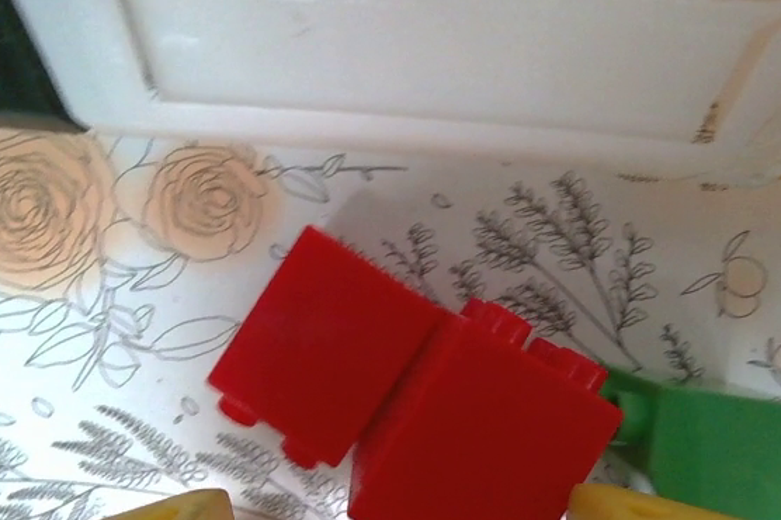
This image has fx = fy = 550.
**Would taping a card over the right half of the image leave the white container at (593, 65) mostly uncovered?**
No

**What sign is the white container at (593, 65)'s horizontal offset from centre if rightward counts as positive, negative or positive?**
Positive

